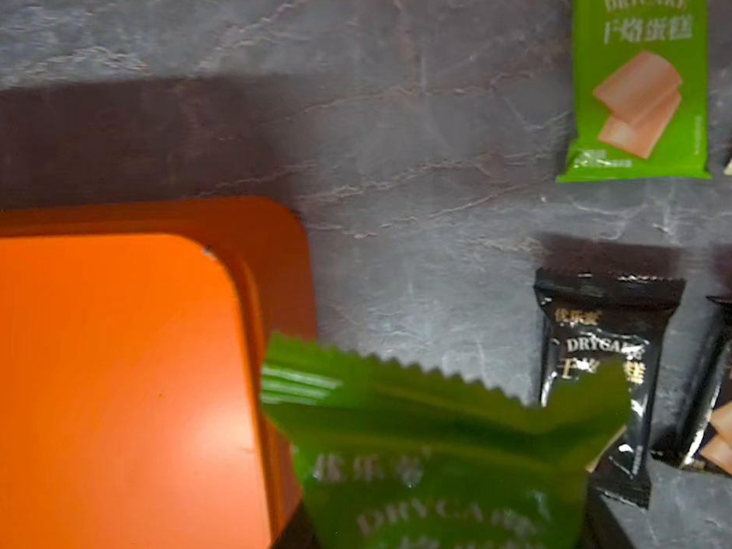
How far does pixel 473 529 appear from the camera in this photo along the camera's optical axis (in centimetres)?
7.4

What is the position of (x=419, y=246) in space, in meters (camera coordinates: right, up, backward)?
(0.022, 0.011, -0.205)

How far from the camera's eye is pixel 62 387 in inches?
9.85

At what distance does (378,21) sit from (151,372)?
0.534 feet

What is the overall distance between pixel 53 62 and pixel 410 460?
21.6 centimetres

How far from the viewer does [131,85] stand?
213mm

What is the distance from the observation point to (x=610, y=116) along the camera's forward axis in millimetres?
162

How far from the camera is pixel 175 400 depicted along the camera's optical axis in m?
0.241

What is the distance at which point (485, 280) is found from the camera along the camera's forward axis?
20.3cm

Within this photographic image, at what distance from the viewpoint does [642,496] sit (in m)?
0.201

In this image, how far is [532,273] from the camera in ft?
0.649

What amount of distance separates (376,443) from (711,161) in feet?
0.557

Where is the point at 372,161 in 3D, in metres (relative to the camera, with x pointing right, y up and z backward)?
(0.004, 0.041, -0.200)

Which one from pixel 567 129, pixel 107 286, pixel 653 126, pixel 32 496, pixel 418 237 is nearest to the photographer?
pixel 653 126

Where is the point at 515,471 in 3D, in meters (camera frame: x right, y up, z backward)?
(0.021, -0.025, -0.073)

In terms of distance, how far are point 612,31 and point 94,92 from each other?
196 mm

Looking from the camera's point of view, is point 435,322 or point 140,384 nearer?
point 435,322

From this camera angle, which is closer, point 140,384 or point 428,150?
point 428,150

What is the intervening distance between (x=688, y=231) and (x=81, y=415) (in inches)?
10.21

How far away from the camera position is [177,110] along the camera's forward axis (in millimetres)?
212

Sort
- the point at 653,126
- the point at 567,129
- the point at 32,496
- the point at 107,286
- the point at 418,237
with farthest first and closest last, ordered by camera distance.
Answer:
the point at 32,496, the point at 107,286, the point at 418,237, the point at 567,129, the point at 653,126

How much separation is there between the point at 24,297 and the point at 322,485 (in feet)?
0.703
